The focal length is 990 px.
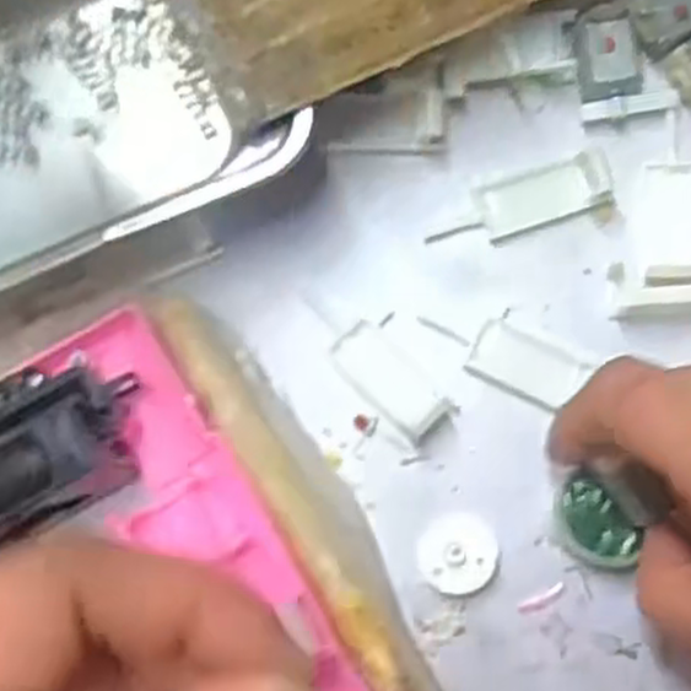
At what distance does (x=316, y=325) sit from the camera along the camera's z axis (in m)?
0.31

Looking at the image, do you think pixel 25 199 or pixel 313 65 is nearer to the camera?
pixel 313 65

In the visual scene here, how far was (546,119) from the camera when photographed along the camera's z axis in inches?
12.68

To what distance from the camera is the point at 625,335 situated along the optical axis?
1.005 ft

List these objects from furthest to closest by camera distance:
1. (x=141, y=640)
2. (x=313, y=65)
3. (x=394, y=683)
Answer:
(x=313, y=65)
(x=394, y=683)
(x=141, y=640)

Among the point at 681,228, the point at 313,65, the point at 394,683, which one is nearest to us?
the point at 394,683

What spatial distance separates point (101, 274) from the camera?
12.38 inches

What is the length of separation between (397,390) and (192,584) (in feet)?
0.52

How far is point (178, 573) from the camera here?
0.15m

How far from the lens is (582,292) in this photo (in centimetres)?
31.0

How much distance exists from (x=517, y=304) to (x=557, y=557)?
0.260 ft

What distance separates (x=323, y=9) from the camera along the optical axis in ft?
0.93

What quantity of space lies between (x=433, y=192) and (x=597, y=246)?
2.16 inches

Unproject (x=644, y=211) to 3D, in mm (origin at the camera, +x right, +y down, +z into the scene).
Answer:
(95, -42, 311)

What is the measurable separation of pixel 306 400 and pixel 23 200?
0.362 feet

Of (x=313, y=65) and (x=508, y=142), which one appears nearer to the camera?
(x=313, y=65)

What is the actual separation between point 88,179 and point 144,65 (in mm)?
41

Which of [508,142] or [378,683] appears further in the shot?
[508,142]

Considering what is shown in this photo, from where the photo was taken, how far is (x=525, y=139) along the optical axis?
0.32 metres

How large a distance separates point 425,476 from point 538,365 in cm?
4.9

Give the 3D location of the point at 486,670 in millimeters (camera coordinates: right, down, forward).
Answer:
(42, 97, 291)

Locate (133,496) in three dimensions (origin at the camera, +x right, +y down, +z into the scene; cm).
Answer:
(-5.8, 4.1, 27.2)

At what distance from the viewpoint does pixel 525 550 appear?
297 millimetres
